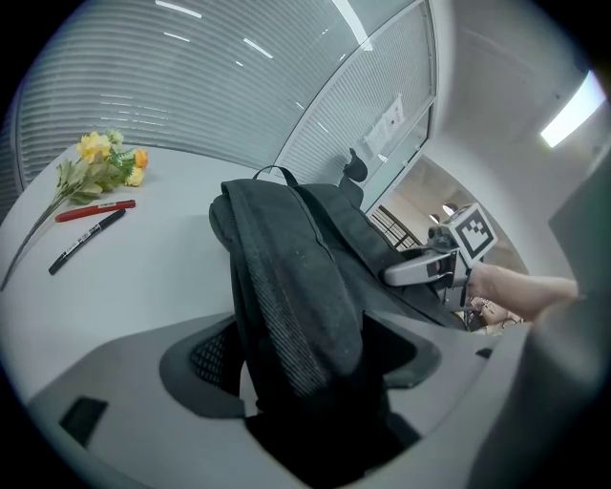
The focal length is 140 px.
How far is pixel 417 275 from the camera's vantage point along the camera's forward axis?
0.580 ft

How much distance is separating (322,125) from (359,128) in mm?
313

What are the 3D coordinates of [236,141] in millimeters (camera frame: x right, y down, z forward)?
(-272, -390, 447)

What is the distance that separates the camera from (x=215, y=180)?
0.348 metres

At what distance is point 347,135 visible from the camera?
0.729 meters

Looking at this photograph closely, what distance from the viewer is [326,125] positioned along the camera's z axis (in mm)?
607

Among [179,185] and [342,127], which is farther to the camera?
[342,127]

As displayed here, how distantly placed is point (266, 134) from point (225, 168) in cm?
23.1

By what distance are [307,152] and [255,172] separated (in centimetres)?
31.1

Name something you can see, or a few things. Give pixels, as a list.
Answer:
- shoulder strap (296, 286)

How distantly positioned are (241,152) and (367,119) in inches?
30.99

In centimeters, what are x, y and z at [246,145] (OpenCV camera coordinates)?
(-24.4, -39.5, 48.6)

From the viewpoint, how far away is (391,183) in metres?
1.888

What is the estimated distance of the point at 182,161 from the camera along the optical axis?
0.303 meters

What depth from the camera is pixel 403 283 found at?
187mm

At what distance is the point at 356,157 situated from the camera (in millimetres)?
778

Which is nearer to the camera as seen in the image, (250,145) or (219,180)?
(219,180)

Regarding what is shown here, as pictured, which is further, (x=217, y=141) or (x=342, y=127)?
(x=342, y=127)
